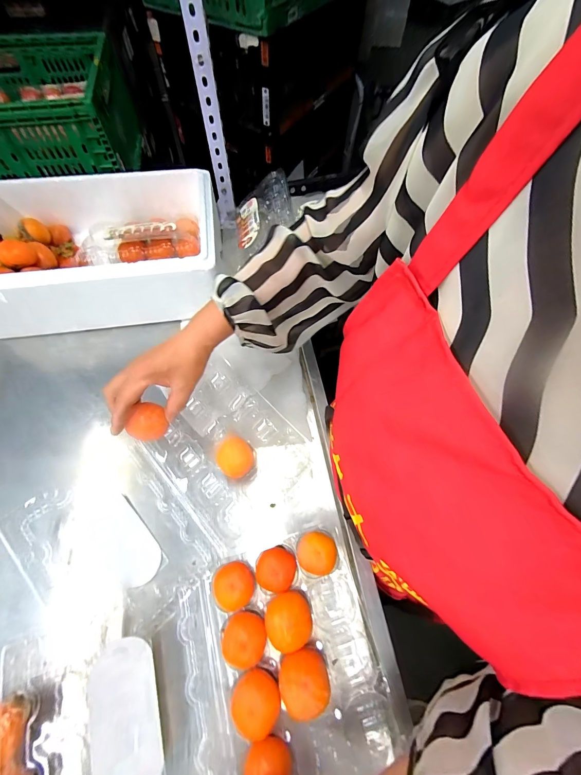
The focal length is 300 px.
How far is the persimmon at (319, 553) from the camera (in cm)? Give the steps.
Edges: (316, 530), (316, 576)
Physical span ≈ 6.3 cm
Span in pixels = 576 − 530 = 46 px
Distance = focal length × physical span / span in pixels = 300 × 6.3 / 46 = 41.1 cm
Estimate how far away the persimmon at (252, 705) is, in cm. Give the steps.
Edges: (255, 667), (255, 742)
Physical span ≈ 8.1 cm
Span in pixels = 742 − 667 = 75 px
Distance = focal length × physical span / span in pixels = 300 × 8.1 / 75 = 32.4 cm
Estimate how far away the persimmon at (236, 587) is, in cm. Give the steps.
Edges: (234, 560), (234, 612)
Physical span ≈ 6.7 cm
Span in pixels = 612 − 560 = 52 px
Distance = focal length × physical span / span in pixels = 300 × 6.7 / 52 = 38.7 cm
